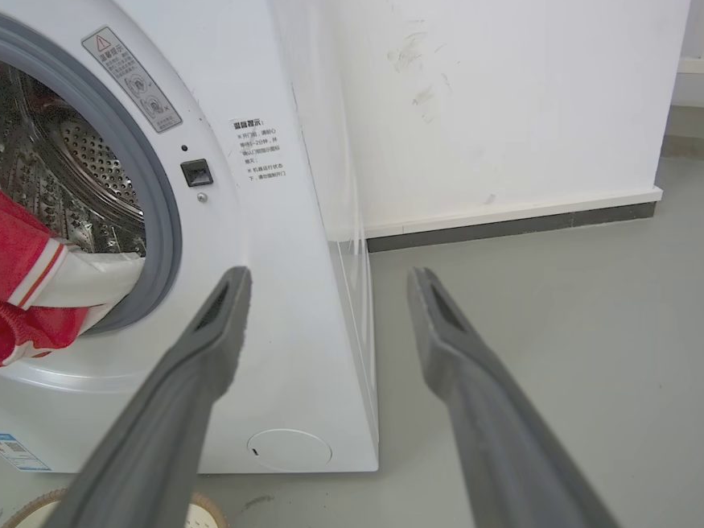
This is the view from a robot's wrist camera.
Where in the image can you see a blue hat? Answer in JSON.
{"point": null}

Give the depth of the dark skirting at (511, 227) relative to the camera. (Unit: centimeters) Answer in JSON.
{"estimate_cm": 101.2}

